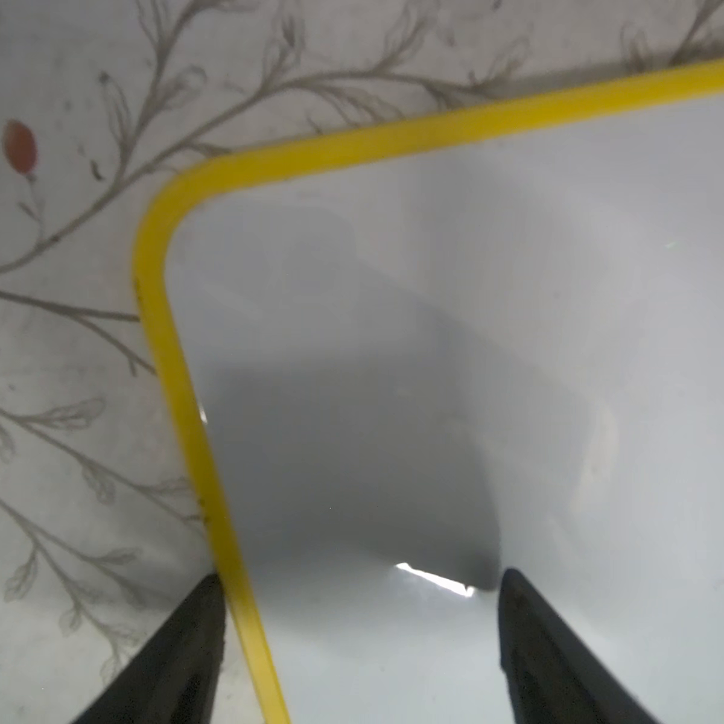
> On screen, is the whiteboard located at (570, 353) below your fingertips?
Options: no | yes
no
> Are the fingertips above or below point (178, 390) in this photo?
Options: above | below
below
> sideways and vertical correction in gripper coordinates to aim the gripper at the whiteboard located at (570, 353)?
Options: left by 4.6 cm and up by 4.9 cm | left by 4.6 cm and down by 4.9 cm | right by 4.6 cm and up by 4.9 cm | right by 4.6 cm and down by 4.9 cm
right by 4.6 cm and up by 4.9 cm
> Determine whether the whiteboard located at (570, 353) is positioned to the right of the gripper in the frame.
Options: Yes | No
Yes
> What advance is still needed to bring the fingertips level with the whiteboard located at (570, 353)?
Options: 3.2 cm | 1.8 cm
1.8 cm
